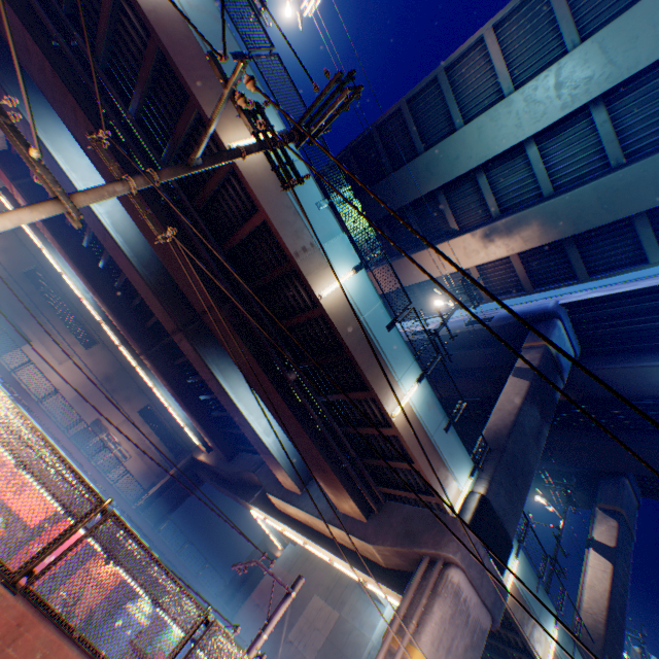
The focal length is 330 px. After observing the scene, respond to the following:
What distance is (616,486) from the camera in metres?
24.1

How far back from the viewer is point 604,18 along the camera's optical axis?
13.7m

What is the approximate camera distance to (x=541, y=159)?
1745cm

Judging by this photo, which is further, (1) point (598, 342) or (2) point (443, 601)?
(1) point (598, 342)

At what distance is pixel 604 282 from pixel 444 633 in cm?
2152

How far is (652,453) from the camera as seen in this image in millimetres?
21844

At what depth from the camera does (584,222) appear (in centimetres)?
1647

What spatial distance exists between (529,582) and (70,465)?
19751mm

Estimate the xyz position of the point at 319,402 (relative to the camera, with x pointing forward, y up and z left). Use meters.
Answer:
(13.74, -3.03, 0.41)

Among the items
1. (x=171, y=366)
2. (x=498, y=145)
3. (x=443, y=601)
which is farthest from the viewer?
(x=171, y=366)

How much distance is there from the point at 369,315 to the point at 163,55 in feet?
32.6

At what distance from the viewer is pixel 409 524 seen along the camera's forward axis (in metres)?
13.3

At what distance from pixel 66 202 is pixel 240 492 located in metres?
25.6

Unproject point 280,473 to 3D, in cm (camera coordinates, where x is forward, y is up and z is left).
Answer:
(1952, -851, 290)

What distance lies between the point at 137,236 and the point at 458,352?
22.8 meters

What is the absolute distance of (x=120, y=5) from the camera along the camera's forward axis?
9.45m

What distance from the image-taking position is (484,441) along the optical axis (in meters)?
14.9

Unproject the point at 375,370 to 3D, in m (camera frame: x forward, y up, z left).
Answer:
(11.70, -1.44, -1.63)

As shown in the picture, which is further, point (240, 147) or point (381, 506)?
point (381, 506)

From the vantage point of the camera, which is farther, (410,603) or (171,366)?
(171,366)

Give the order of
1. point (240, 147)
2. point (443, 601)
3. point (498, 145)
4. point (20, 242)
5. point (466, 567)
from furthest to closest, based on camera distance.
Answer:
point (20, 242)
point (498, 145)
point (466, 567)
point (443, 601)
point (240, 147)

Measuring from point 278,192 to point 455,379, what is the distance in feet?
79.8

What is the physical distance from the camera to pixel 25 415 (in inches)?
171
